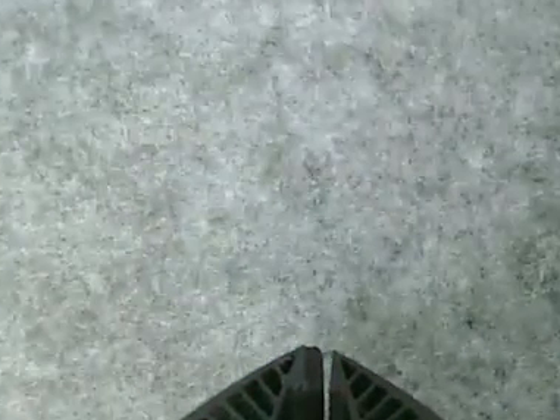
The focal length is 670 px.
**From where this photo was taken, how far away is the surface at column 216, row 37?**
The depth is 6.5 in.

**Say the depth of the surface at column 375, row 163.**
I'd estimate 6.0 in.

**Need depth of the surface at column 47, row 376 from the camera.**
Somewhere near 6.0 in.

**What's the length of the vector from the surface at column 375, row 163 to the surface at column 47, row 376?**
About 3.4 in.

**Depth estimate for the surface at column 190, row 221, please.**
6.1 in, roughly.

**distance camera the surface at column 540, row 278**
About 5.5 in from the camera.

